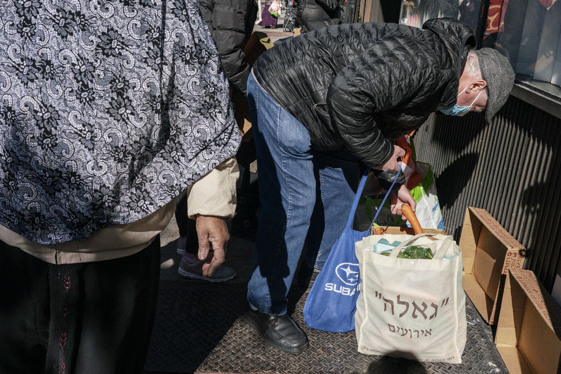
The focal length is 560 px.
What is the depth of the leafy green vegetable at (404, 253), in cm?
241.8
